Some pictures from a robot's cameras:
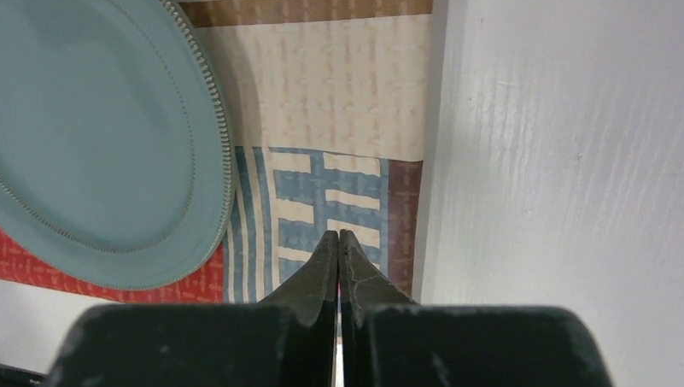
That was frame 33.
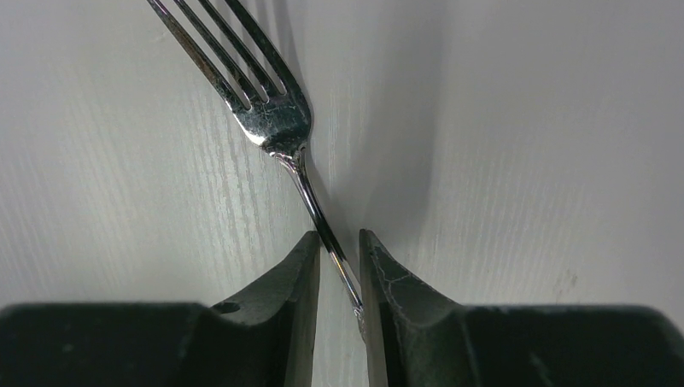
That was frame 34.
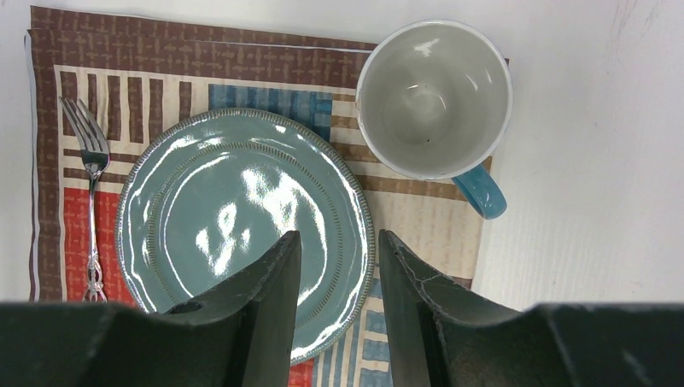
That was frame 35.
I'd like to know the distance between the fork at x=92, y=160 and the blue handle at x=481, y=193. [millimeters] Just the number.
324
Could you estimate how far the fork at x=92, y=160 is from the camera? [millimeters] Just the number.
326
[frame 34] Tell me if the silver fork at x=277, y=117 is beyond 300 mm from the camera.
No.
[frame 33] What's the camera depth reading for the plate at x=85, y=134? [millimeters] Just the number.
220
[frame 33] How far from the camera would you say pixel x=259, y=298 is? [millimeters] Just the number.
230
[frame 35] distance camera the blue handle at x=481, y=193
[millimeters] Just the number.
211
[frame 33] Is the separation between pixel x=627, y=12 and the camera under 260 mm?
Yes.
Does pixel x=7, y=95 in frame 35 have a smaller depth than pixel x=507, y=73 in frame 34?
No.
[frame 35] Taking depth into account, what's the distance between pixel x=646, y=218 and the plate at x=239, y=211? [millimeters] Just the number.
326
